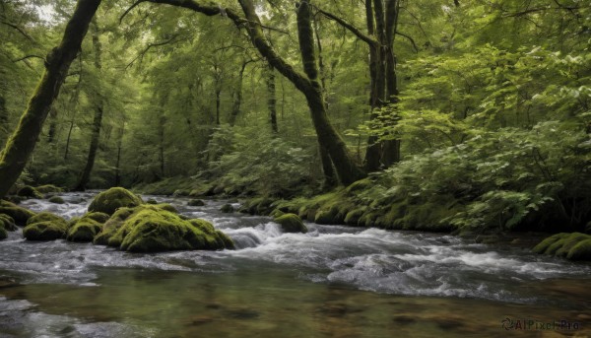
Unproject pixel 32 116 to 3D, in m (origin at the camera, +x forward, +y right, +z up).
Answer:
(7.33, -4.67, 0.92)

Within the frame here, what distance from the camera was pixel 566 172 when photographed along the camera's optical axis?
6.62 m

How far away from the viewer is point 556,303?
3971 mm

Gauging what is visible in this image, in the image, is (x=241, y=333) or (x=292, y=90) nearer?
(x=241, y=333)

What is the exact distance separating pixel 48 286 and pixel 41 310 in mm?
1191

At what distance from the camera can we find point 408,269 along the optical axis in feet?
19.0

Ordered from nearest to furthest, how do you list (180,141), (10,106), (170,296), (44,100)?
(170,296), (44,100), (10,106), (180,141)

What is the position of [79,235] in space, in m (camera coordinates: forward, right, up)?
(8.27, -4.32, -1.32)

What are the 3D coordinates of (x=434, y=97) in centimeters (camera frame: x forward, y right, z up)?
(1241, 418, 215)

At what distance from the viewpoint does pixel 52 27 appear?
14312 millimetres

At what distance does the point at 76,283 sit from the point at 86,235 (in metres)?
3.94

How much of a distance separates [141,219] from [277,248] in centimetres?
266

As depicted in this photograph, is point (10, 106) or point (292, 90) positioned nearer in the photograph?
point (10, 106)

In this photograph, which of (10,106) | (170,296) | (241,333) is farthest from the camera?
(10,106)

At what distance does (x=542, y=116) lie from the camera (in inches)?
356

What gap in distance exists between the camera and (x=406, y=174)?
9.62m

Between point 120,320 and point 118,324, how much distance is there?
0.11 m

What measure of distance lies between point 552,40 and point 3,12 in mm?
10994

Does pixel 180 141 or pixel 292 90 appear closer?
pixel 292 90

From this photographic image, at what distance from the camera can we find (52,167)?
29.5 m

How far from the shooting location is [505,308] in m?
3.77

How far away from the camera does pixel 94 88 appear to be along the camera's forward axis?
11789mm

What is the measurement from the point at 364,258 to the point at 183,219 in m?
4.19
